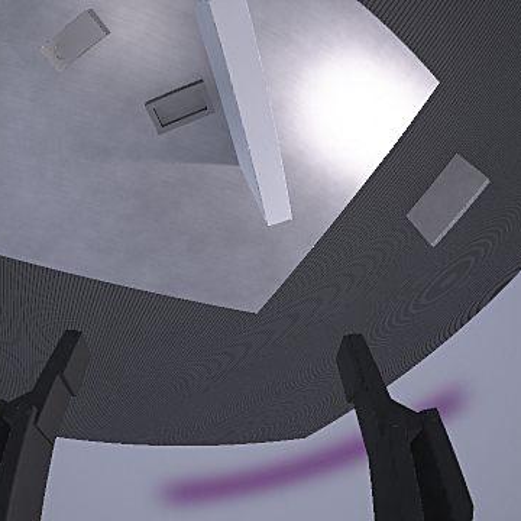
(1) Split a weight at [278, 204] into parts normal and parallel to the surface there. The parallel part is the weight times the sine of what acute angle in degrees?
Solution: 0
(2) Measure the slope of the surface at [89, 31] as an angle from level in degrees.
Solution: 0
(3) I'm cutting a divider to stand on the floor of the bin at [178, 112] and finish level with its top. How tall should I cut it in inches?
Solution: 0.4
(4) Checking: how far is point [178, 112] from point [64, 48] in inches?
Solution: 6.4
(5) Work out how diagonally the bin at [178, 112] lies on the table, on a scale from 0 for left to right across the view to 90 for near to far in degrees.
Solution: 14
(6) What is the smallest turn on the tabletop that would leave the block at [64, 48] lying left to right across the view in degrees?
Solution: 26
